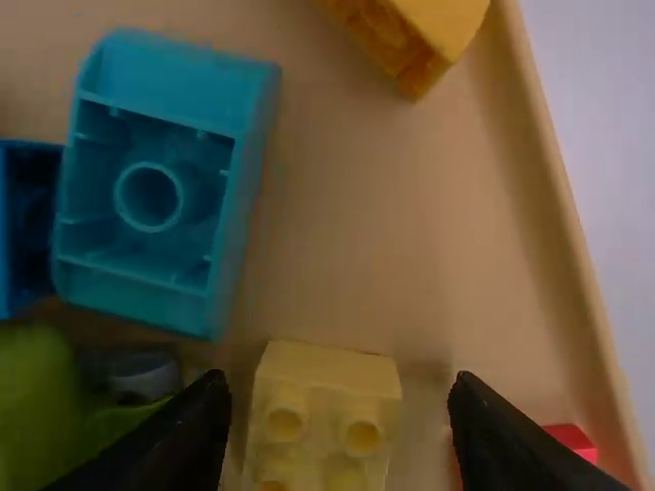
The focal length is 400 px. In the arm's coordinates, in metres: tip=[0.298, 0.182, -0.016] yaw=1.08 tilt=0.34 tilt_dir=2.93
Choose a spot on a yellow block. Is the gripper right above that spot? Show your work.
Yellow block: pixel (324, 413)
Going straight down, the gripper lands at: (338, 394)
Error right in the image ≈ -0.002 m
Error up in the image ≈ 0.001 m
Image right, in the arm's axes = (cos(yaw), sin(yaw)) = (cos(1.08), sin(1.08)) = (0.471, 0.882)
Image up, in the arm's axes = (-sin(yaw), cos(yaw)) = (-0.882, 0.471)
Move = error right · image right + error up · image up = -0.002 · (0.471, 0.882) + 0.001 · (-0.882, 0.471) = (-0.002, -0.001) m
Goal = tip + move = (0.298, 0.182) + (-0.002, -0.001) = (0.296, 0.181) m
Distance to move = √((-0.002)² + (-0.001)²) = 0.002 m
Lined up (within 0.02 m)? 0.002 < 0.02, so yes
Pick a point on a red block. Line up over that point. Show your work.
Red block: pixel (584, 439)
Going straight down, the gripper lands at: (338, 394)
Error right in the image ≈ 0.062 m
Error up in the image ≈ -0.014 m
Image right, in the arm's axes = (cos(yaw), sin(yaw)) = (cos(1.08), sin(1.08)) = (0.471, 0.882)
Image up, in the arm's axes = (-sin(yaw), cos(yaw)) = (-0.882, 0.471)
Move = error right · image right + error up · image up = 0.062 · (0.471, 0.882) + (-0.014) · (-0.882, 0.471) = (0.042, 0.048) m
Goal = tip + move = (0.298, 0.182) + (0.042, 0.048) = (0.340, 0.230) m
Distance to move = √(0.042² + 0.048²) = 0.064 m
Lined up before the move (within 0.02 m)? 0.064 ≥ 0.02, so no
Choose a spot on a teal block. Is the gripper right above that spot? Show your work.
Teal block: pixel (148, 194)
Going straight down, the gripper lands at: (338, 394)
Error right in the image ≈ -0.037 m
Error up in the image ≈ 0.047 m
Image right, in the arm's axes = (cos(yaw), sin(yaw)) = (cos(1.08), sin(1.08)) = (0.471, 0.882)
Image up, in the arm's axes = (-sin(yaw), cos(yaw)) = (-0.882, 0.471)
Move = error right · image right + error up · image up = -0.037 · (0.471, 0.882) + 0.047 · (-0.882, 0.471) = (-0.059, -0.010) m
Goal = tip + move = (0.298, 0.182) + (-0.059, -0.010) = (0.239, 0.172) m
Distance to move = √((-0.059)² + (-0.010)²) = 0.060 m
Lined up (within 0.02 m)? 0.060 ≥ 0.02, so no
